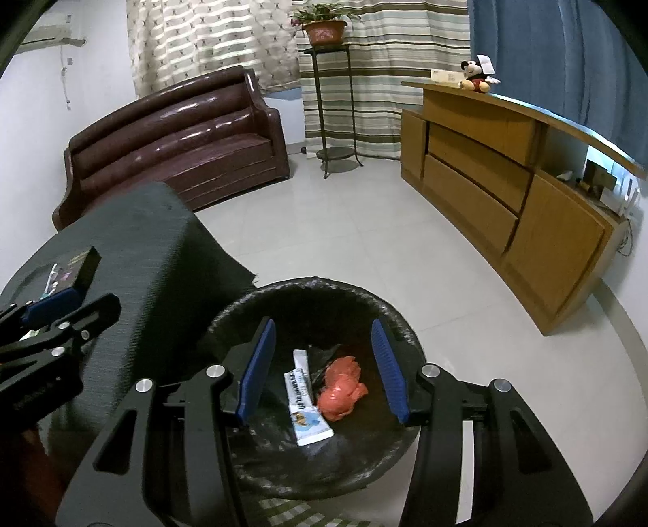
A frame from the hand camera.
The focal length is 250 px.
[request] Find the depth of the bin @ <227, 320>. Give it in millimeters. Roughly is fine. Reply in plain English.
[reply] The bin @ <227, 320> sits about 267 mm away.
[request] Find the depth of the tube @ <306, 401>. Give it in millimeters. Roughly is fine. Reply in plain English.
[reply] The tube @ <306, 401> sits about 264 mm away.
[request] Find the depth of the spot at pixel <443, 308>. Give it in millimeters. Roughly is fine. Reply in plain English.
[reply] The spot at pixel <443, 308> sits about 799 mm away.
